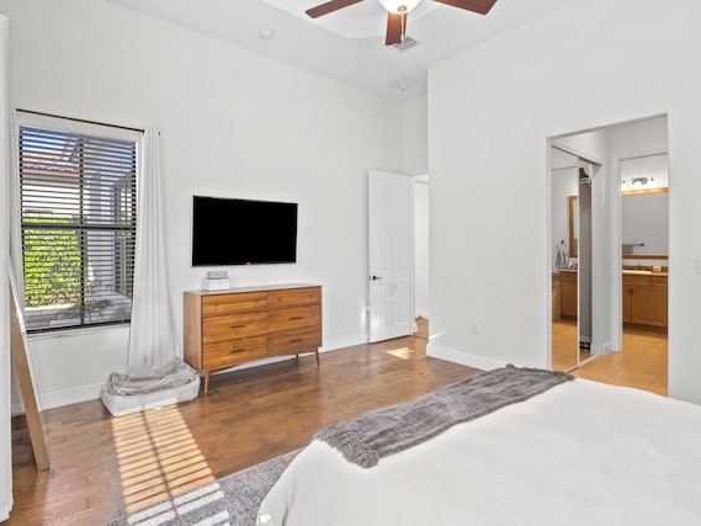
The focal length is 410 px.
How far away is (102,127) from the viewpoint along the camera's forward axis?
11.1 ft

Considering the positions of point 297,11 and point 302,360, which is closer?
point 297,11

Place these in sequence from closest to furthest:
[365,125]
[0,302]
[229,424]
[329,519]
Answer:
[329,519]
[0,302]
[229,424]
[365,125]

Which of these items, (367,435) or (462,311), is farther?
(462,311)

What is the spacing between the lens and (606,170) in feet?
16.1

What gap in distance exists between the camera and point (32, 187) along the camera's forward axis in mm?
3102

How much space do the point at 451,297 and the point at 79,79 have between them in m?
4.05

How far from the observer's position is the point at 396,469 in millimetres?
1243

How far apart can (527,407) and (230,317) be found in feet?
8.86

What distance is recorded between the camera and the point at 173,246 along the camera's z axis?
3.81 metres

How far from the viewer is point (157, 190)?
359 centimetres

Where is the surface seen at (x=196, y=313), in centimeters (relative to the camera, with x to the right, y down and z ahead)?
(-136, 45, 359)

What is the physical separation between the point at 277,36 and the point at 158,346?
3175 mm

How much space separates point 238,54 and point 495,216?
3131mm

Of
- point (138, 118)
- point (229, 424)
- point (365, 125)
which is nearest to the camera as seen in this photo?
point (229, 424)

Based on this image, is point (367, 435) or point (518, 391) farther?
point (518, 391)

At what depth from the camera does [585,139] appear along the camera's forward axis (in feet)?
14.6

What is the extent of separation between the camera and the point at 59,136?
3.22 metres

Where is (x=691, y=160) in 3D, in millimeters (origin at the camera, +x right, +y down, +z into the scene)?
(2408, -722, 2983)

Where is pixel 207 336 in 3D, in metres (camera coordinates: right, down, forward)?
(-1.26, 0.65, 3.58)

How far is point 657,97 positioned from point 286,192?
11.2ft

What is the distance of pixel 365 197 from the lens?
5.44 meters

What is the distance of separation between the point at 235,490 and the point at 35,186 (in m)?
2.75
